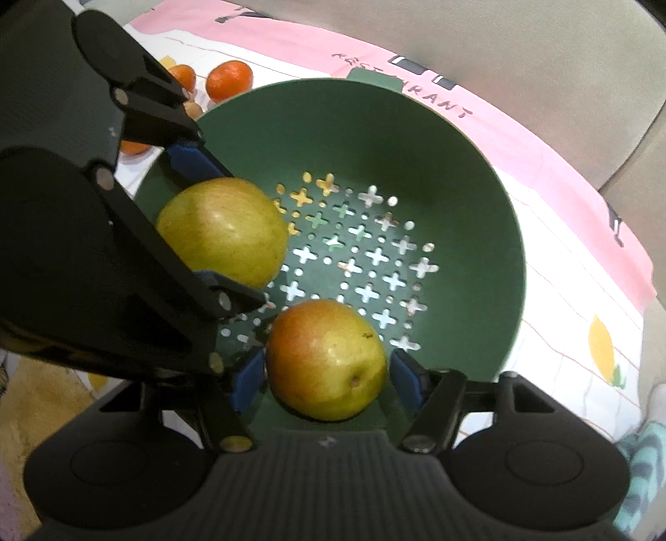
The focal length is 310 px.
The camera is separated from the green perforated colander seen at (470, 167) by 15.2 cm.
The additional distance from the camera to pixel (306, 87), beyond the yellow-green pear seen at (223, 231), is 2.1 cm.
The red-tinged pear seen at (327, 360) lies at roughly 11.7 cm from the camera.
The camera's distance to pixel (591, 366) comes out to 19.4 cm.
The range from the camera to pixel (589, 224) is 24.2 cm.
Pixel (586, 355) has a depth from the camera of 20.0 cm.
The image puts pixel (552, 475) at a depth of 3.9 cm.
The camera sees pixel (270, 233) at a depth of 15.1 cm.
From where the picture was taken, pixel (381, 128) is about 17.4 cm away.
